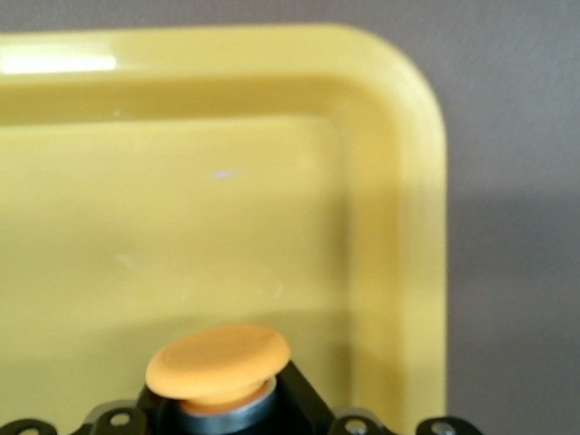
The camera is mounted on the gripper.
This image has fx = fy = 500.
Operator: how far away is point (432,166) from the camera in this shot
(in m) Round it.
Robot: 0.15 meters
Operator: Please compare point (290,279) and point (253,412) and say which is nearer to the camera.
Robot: Point (253,412)
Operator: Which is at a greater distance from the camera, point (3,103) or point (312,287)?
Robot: Point (312,287)
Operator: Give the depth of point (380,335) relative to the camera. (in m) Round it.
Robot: 0.17 meters
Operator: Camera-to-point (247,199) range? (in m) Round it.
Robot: 0.17 meters
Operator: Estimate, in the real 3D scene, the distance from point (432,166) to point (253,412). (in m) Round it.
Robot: 0.09 meters
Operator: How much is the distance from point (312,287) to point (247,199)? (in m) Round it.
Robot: 0.04 meters
